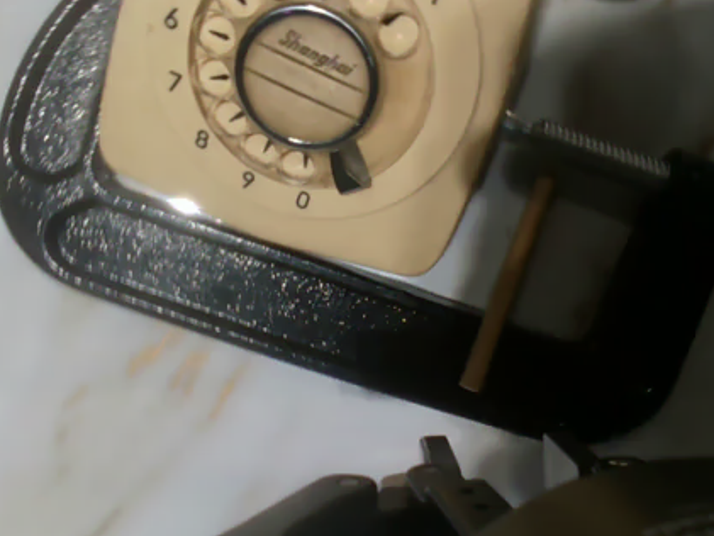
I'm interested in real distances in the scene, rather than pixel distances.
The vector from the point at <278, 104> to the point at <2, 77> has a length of 13.8 cm.
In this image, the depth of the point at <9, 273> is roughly 30.4 cm.
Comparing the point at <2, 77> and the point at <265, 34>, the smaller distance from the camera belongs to the point at <265, 34>.
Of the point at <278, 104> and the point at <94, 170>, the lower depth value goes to the point at <278, 104>.
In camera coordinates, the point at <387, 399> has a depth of 30.9 cm.
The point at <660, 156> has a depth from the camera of 30.0 cm.
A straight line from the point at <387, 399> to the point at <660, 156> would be 14.4 cm long.
